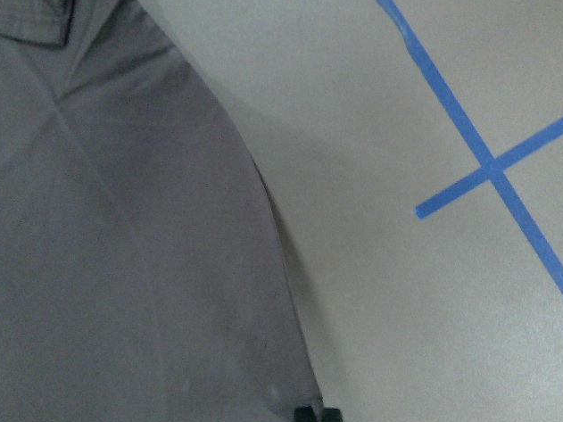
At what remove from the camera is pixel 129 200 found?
30.3cm

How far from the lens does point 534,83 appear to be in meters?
0.270

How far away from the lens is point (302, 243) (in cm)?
29.8

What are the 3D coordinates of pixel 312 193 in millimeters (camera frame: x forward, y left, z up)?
(295, -22, 13)

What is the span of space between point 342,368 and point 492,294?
4.56 inches

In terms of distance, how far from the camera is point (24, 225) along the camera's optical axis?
12.12 inches

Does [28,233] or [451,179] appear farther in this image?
[28,233]

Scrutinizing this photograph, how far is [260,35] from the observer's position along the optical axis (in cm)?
29.6

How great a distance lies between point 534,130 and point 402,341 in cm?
16.8

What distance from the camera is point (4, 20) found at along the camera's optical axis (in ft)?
0.981

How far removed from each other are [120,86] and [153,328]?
0.579ft

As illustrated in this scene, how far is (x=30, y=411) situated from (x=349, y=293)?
0.806ft

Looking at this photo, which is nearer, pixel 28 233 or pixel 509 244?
pixel 509 244

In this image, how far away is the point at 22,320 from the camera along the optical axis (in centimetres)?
30.5

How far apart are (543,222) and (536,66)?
10.3 cm

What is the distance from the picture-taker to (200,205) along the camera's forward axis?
0.982ft

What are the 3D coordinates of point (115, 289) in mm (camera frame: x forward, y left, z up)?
(302, 121, -57)

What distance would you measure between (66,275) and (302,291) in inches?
6.89

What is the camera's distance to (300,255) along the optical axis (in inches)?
11.77

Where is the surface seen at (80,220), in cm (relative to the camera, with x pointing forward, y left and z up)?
(30.6, 14.9, -0.7)
